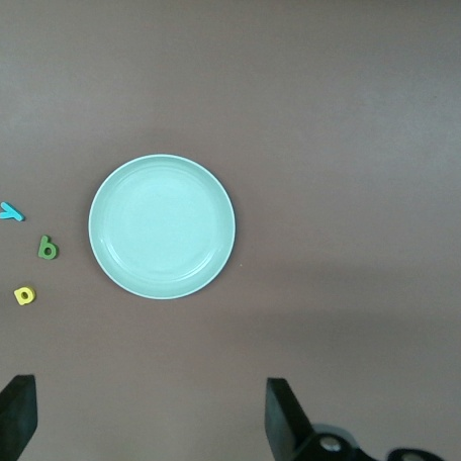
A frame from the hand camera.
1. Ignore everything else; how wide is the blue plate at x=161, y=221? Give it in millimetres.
197 millimetres.
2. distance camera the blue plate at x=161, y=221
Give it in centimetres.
55.1 centimetres.
